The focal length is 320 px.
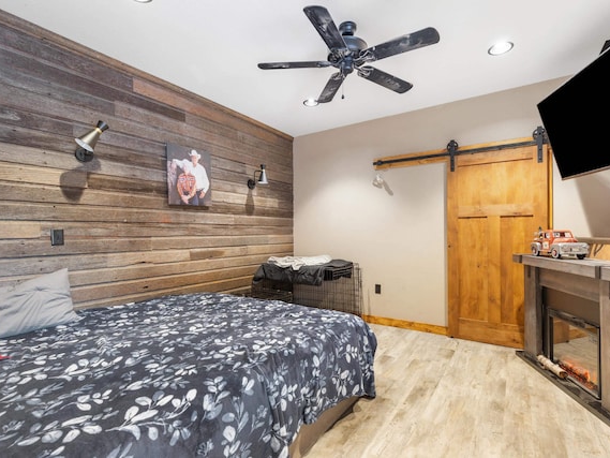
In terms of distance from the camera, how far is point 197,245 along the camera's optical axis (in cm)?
335

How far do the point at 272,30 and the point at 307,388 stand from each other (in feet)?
7.69

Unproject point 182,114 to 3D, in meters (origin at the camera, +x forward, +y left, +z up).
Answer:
(3.20, 1.20, 1.13)

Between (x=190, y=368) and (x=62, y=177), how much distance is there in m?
1.87

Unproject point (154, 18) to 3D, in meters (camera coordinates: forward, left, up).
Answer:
(2.20, 1.01, 1.42)

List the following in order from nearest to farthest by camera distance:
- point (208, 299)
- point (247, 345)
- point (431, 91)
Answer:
point (247, 345)
point (208, 299)
point (431, 91)

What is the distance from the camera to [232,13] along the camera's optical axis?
213 cm

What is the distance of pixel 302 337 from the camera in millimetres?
1795

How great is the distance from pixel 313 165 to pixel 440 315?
2.53 m

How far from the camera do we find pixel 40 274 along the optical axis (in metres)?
2.26

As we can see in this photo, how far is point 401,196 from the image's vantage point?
379cm

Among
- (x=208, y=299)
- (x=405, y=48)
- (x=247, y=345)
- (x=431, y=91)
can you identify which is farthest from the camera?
(x=431, y=91)

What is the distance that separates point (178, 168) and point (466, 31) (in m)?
2.67

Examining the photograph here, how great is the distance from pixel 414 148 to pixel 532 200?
1.32 metres

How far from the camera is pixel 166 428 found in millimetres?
1115

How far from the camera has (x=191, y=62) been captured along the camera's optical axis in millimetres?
2726

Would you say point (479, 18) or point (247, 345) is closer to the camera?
point (247, 345)

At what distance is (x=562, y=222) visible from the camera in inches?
115

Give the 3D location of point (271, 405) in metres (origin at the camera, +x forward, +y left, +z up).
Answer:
(1.43, 0.15, -0.79)

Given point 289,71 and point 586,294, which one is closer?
point 586,294

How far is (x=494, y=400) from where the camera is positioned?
217 cm

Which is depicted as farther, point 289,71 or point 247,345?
point 289,71

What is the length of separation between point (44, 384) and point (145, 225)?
1.74 metres
